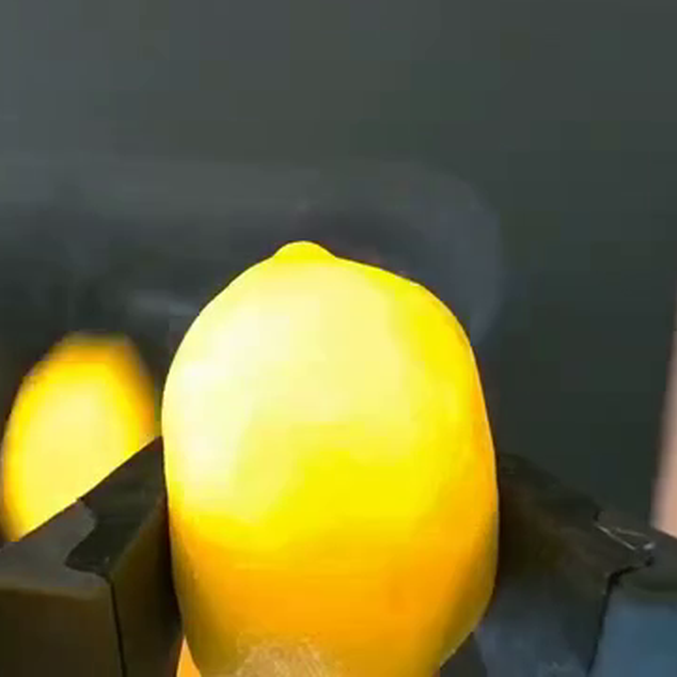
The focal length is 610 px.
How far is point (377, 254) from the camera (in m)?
0.22
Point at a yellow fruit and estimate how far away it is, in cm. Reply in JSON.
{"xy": [328, 444], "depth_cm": 6.7}
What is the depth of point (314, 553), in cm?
6.7
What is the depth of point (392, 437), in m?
0.07
